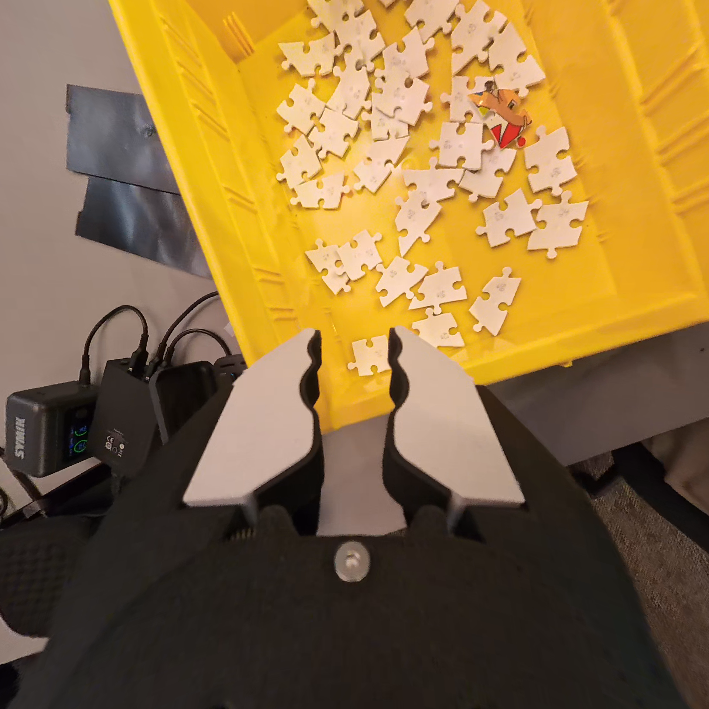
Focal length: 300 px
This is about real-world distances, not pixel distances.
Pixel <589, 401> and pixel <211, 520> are 0.235 meters apart.
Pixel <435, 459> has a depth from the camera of 0.070 meters.
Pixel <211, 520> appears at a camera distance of 0.058 meters.
